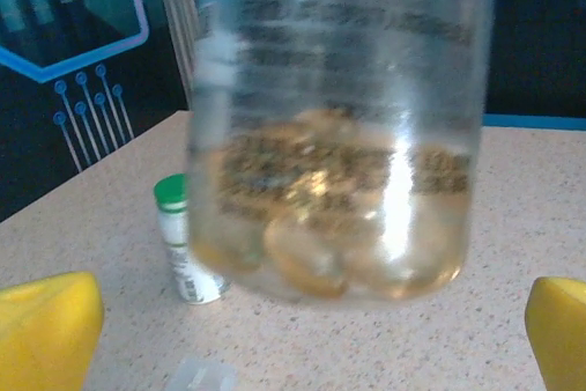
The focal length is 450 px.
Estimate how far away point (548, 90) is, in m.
0.63
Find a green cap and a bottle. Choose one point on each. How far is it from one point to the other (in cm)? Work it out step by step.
Green cap: pixel (170, 191), depth ~ 35.2 cm
Bottle: pixel (198, 286), depth ~ 37.5 cm
Gap across the image ~ 8.4 cm
Depth gap = 37.5 - 35.2 = 2.3 cm
Distance = sqrt(gap across the image**2 + depth gap**2) = sqrt(8.4**2 + 2.3**2) = 8.7 cm
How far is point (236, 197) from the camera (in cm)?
6.2
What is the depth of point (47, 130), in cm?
60.3
